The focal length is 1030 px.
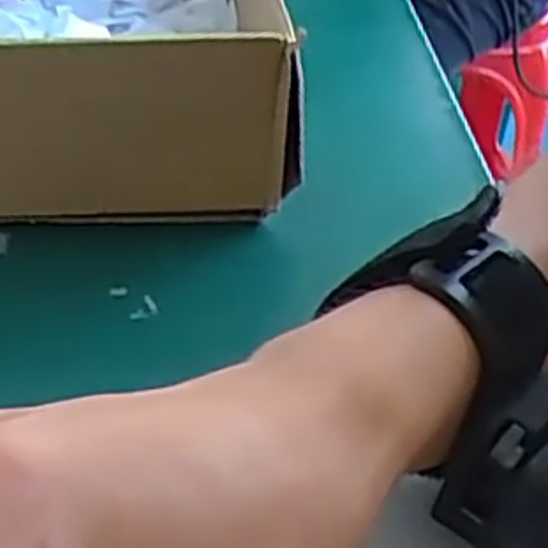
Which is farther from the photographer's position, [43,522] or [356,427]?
[356,427]

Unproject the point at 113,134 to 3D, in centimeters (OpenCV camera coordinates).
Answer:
(-5.8, -5.0, 37.8)

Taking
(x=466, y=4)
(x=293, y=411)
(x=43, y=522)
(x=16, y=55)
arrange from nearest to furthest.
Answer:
(x=43, y=522) < (x=293, y=411) < (x=16, y=55) < (x=466, y=4)

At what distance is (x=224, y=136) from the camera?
38.5 cm

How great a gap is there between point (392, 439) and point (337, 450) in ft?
0.052

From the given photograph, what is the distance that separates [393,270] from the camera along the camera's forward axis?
0.833 ft

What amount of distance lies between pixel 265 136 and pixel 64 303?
3.81 inches

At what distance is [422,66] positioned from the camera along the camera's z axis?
0.537 m

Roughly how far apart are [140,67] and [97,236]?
6.9 centimetres

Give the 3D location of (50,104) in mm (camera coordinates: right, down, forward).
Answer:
(-79, -59, 365)

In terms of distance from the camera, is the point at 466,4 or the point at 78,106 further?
the point at 466,4

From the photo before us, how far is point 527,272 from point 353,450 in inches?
3.38

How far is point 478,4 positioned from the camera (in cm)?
130.3

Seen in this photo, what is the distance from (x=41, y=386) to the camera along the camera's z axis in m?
0.354

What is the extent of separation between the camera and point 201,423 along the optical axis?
18.5 centimetres

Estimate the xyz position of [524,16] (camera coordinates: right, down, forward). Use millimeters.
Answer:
(308, -316, 1340)

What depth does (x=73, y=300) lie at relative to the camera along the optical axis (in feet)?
1.196

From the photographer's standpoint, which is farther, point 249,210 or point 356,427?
point 249,210

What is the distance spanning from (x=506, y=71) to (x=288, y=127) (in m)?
1.138

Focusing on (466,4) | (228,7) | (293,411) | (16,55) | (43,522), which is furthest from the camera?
(466,4)

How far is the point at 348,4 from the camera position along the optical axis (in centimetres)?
59.9

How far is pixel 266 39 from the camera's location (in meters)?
0.369
